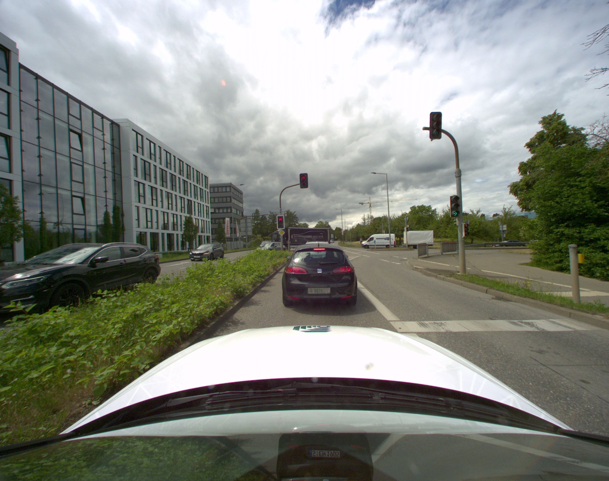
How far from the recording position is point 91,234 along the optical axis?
2639 cm

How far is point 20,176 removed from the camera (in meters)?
18.8

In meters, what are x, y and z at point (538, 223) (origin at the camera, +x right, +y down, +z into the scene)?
(10.85, -0.74, 10.77)

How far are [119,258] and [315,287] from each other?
19.7 feet

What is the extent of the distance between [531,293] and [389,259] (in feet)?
39.9

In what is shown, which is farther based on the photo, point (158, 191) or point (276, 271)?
point (158, 191)

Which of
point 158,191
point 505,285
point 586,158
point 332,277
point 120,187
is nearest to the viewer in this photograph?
point 332,277

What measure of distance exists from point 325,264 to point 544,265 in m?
12.5

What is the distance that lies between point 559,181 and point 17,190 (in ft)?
117

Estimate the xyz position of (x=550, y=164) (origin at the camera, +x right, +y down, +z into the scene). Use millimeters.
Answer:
(10508, -3207, 9917)

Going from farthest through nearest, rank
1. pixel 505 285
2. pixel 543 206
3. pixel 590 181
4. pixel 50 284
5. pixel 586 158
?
pixel 543 206, pixel 586 158, pixel 590 181, pixel 505 285, pixel 50 284

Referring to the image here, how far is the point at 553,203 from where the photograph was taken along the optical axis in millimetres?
9330

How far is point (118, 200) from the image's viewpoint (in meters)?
30.7

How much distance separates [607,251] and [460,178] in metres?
5.52

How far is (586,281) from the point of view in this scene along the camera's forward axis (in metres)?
7.78

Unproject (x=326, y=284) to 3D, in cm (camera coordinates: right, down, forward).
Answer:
(38, 92, 475)

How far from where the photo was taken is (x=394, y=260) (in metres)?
16.2

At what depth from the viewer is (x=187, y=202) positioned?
45.6 metres

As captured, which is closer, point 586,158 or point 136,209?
point 586,158

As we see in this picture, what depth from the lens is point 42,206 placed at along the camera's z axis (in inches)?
842

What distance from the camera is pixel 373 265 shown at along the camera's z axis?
13.4 meters

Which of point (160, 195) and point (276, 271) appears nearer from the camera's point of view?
point (276, 271)

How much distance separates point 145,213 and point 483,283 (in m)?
39.9
